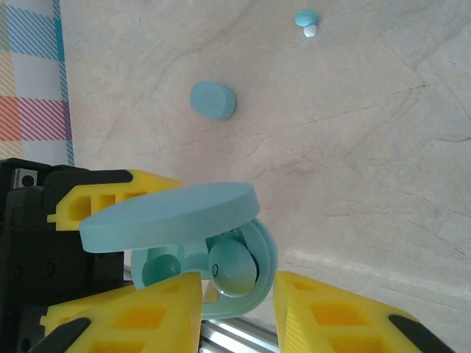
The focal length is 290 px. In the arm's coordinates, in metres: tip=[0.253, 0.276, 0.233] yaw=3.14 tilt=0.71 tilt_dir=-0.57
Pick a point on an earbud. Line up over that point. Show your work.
Earbud: pixel (232, 266)
Where the gripper would land: (237, 285)
Error right in the image ≈ -0.002 m
Error up in the image ≈ 0.006 m
Image right, in the arm's axes = (cos(yaw), sin(yaw)) = (cos(3.14), sin(3.14)) = (-1.000, 0.002)
Image up, in the arm's axes = (-sin(yaw), cos(yaw)) = (-0.002, -1.000)
Move = error right × image right + error up × image up = -0.002 × (-1.000, 0.002) + 0.006 × (-0.002, -1.000) = (0.002, -0.006) m
Target = tip + move = (0.253, 0.276) + (0.002, -0.006) = (0.255, 0.270) m
Length of the move = √(0.002² + (-0.006)²) = 0.006 m
Lined up already (within 0.02 m)? 0.006 < 0.02, so yes
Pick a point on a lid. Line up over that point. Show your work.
Lid: pixel (182, 215)
Where the gripper would land: (237, 285)
Error right in the image ≈ -0.006 m
Error up in the image ≈ 0.026 m
Image right, in the arm's axes = (cos(yaw), sin(yaw)) = (cos(3.14), sin(3.14)) = (-1.000, 0.002)
Image up, in the arm's axes = (-sin(yaw), cos(yaw)) = (-0.002, -1.000)
Move = error right × image right + error up × image up = -0.006 × (-1.000, 0.002) + 0.026 × (-0.002, -1.000) = (0.006, -0.026) m
Target = tip + move = (0.253, 0.276) + (0.006, -0.026) = (0.259, 0.250) m
Length of the move = √(0.006² + (-0.026)²) = 0.027 m
Lined up already (within 0.02 m)? 0.027 ≥ 0.02, so no
